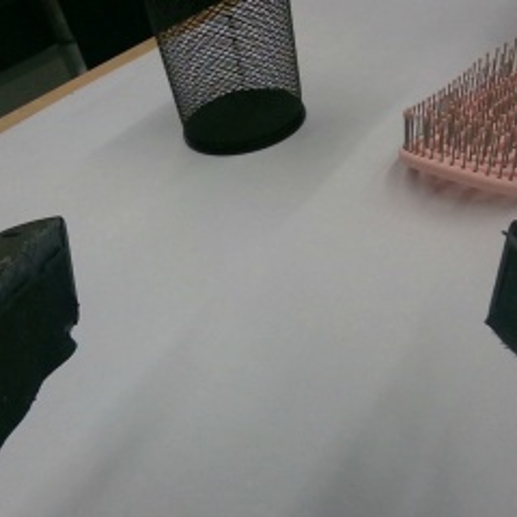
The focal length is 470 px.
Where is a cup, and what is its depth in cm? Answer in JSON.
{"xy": [229, 65], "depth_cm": 25.6}
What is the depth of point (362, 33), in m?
0.405
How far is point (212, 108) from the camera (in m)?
0.276
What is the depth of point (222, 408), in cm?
15.7
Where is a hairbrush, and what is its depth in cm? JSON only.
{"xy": [509, 119], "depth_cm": 22.0}
